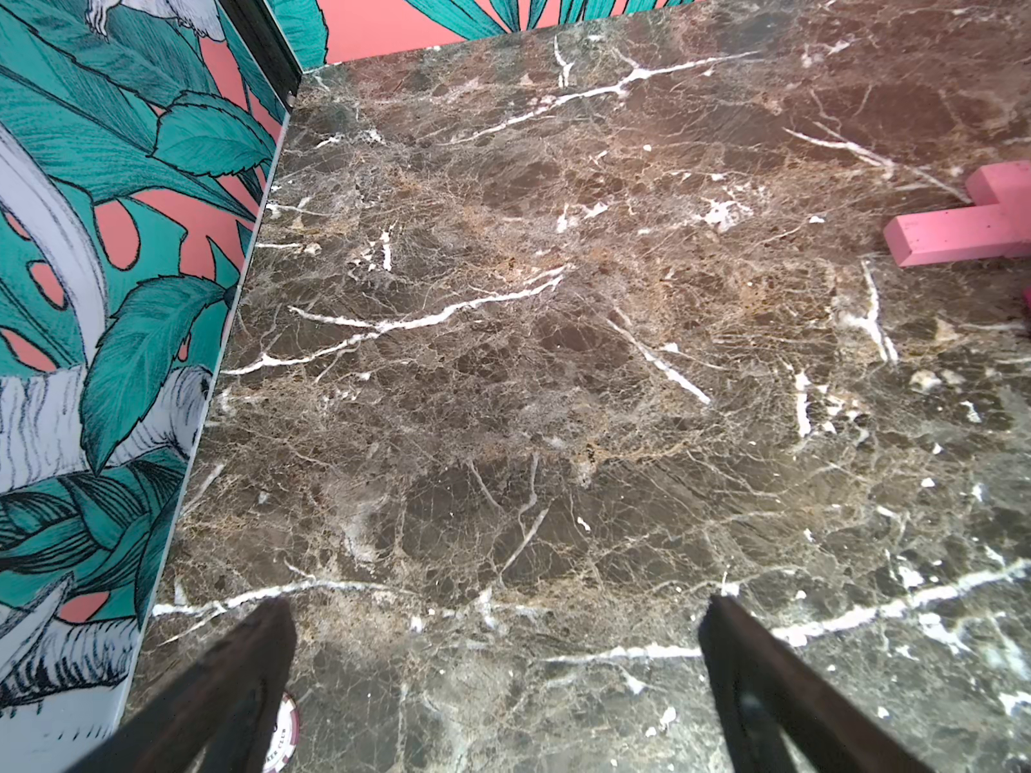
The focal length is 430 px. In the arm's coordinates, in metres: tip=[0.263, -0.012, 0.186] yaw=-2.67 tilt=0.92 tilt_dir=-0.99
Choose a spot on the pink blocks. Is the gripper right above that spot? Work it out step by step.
Pink blocks: pixel (984, 224)
Where the gripper would land: (541, 603)
Offset right in the picture: about 0.293 m
Offset up in the picture: about 0.200 m
Picture right, in the arm's axes = (cos(yaw), sin(yaw)) = (cos(-2.67), sin(-2.67)) = (-0.891, -0.454)
Picture up, in the arm's axes = (-sin(yaw), cos(yaw)) = (0.454, -0.891)
Move = offset right * picture right + offset up * picture up = 0.293 * (-0.891, -0.454) + 0.200 * (0.454, -0.891) = (-0.170, -0.311) m
New position = tip + move = (0.263, -0.012) + (-0.170, -0.311) = (0.093, -0.323) m
Distance to move = sqrt((-0.170)^2 + (-0.311)^2) = 0.354 m
Lined up (within 0.02 m)? 0.354 >= 0.02, so no
